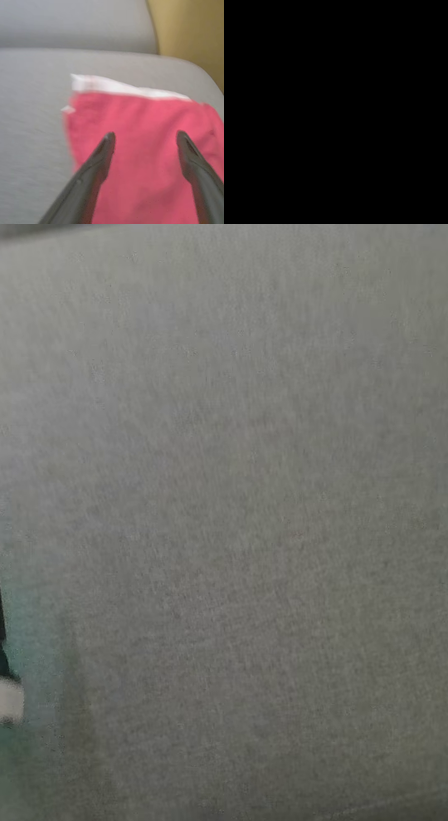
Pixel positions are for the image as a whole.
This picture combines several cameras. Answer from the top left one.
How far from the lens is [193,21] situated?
0.366 metres

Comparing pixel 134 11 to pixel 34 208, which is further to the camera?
pixel 134 11

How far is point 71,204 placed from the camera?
0.061m

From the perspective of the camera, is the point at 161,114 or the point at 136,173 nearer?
the point at 136,173

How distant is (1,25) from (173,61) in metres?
0.479

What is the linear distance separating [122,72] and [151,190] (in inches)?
9.11

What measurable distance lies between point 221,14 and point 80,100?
385 millimetres

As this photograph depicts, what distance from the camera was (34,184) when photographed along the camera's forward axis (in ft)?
0.612

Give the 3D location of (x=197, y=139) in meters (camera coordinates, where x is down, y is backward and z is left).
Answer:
(0.038, -0.198, -0.121)

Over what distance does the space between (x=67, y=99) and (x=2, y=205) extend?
0.156m

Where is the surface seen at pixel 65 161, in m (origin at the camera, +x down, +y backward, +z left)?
(0.063, -0.201, 0.057)

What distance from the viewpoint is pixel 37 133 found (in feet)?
0.741

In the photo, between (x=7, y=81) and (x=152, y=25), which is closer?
(x=7, y=81)

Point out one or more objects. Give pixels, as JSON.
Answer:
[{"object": "white band", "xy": [128, 89]}]

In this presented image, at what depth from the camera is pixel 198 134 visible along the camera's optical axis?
20.3cm

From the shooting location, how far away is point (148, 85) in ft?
0.975

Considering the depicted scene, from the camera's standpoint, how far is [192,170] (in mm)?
70

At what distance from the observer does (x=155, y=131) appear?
0.227 metres
